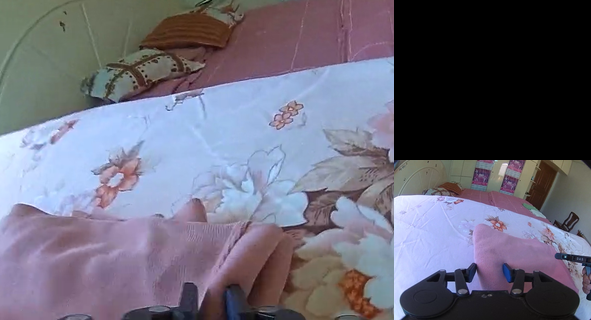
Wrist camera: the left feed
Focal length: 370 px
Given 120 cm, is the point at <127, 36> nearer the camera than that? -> no
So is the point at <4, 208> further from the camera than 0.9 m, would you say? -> no
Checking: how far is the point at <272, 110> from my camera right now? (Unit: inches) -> 12.7 in
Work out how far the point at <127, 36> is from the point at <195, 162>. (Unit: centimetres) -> 150.3 cm
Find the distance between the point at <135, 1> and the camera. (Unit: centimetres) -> 176.2 cm
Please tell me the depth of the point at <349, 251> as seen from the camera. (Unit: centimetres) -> 18.5 cm
